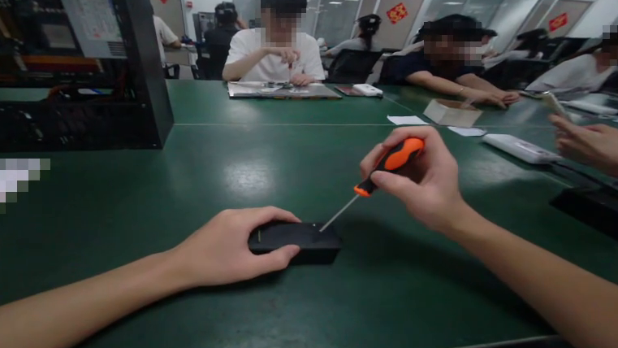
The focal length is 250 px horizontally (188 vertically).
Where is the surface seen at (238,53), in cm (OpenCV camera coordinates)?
(-30.9, -70.3, 102.5)

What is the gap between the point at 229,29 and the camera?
2026 millimetres

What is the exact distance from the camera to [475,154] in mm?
680

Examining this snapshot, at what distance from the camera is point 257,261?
0.243 m

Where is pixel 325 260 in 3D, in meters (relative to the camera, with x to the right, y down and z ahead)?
(0.016, 0.133, 0.312)

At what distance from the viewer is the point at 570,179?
606 millimetres

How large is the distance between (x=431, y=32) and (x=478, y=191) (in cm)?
122.1

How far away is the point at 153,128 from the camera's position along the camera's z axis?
448 millimetres

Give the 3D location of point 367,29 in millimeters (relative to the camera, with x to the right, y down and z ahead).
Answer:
(519, -1726, 2257)

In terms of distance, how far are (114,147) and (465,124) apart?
3.113 feet

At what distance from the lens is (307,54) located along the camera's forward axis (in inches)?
48.54

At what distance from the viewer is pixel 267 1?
93.2 cm

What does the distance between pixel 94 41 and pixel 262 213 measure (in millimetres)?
427

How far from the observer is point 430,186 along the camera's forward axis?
23.3 centimetres

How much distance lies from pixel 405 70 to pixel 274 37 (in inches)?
30.49

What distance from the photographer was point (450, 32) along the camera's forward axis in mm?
1243
